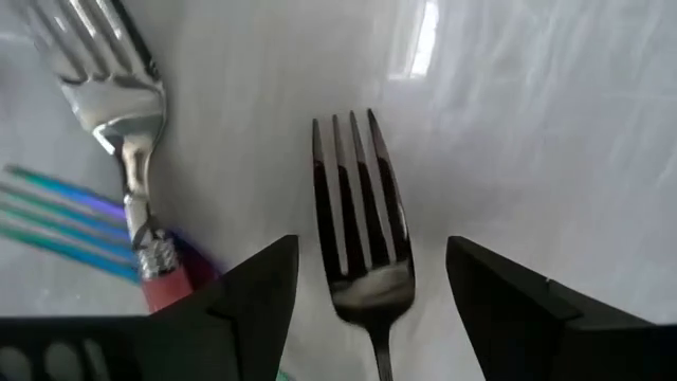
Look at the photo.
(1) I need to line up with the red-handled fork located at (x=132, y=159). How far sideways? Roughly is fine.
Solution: 0.07 metres left
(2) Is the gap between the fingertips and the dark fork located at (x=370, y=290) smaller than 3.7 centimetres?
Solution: Yes
